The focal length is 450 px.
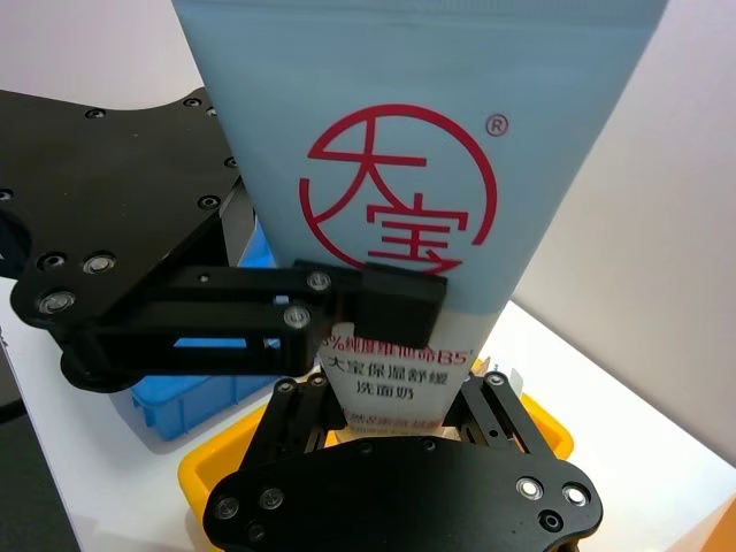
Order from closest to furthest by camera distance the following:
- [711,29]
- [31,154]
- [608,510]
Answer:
1. [31,154]
2. [711,29]
3. [608,510]

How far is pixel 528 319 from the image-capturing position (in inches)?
21.52

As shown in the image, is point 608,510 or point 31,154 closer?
point 31,154

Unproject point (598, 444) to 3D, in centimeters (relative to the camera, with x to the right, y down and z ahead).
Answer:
(22.1, 16.4, 43.4)

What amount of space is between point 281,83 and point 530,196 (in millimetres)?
51

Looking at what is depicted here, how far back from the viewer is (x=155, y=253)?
3.51 inches

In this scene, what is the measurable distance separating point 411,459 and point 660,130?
0.41 m

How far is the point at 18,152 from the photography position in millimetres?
103

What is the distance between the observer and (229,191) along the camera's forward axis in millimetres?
103

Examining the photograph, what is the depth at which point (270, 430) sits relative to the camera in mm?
137

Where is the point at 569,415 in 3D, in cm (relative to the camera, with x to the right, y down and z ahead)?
(20.1, 14.2, 45.3)

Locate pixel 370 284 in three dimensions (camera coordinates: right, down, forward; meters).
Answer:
(0.000, 0.002, 0.098)

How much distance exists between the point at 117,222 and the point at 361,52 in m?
0.06

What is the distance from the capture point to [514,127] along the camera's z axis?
0.256ft

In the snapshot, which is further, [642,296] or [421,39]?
[642,296]

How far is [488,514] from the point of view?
101mm

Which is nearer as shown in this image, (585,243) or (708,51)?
(708,51)

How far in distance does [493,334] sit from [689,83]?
29.7cm

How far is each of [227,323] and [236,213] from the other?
0.106 ft

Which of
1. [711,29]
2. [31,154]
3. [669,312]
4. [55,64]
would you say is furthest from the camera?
[55,64]

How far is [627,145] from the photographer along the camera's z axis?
41.8 centimetres

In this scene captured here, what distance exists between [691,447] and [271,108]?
53.9 cm

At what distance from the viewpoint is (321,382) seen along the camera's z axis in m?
0.15
